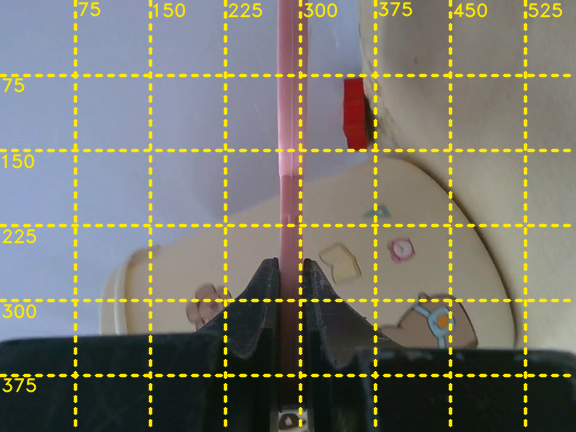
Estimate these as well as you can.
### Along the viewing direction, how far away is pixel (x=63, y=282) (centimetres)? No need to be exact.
About 41 cm

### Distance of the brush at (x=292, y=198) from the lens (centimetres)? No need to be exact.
About 14 cm

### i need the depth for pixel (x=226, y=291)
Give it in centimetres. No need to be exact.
About 24 cm

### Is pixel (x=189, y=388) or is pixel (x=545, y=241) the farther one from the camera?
Pixel (x=545, y=241)

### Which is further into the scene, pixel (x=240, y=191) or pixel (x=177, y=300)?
Pixel (x=240, y=191)

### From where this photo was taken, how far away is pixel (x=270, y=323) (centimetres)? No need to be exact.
About 9 cm

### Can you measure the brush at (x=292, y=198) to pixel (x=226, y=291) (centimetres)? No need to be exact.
About 12 cm

